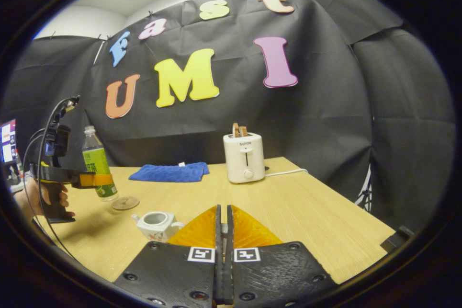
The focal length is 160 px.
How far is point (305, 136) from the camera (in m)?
0.680
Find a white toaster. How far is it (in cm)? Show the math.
Position in the image: (242, 146)
Opposite edges: (225, 159), (263, 155)
Size in pixels = √((263 − 225)² + (159 − 155)²) = 38 px
True size ≈ 12.4 cm
Depth = focal length × true size ÷ size in pixels = 160 × 12.4 ÷ 38 = 52.2 cm
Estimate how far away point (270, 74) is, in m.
0.626
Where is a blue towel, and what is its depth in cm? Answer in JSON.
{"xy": [189, 173], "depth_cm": 64.9}
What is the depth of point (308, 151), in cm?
68.8
